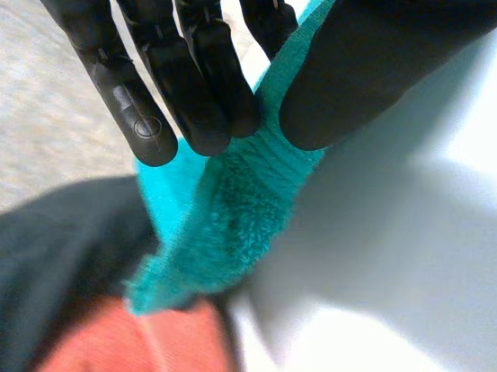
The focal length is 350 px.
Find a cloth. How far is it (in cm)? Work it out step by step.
Location: (110, 341)
Opposite edges: (64, 334), (223, 334)
Span in the image = 223 - 64 = 159 px
Actual span ≈ 8.5 cm
Distance from the camera = focal length × actual span / span in the image = 350 × 8.5 / 159 = 18.7 cm
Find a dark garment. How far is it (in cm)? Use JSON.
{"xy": [37, 263], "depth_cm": 20.1}
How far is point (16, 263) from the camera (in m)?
0.203
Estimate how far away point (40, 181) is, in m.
0.562
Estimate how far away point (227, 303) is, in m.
0.245
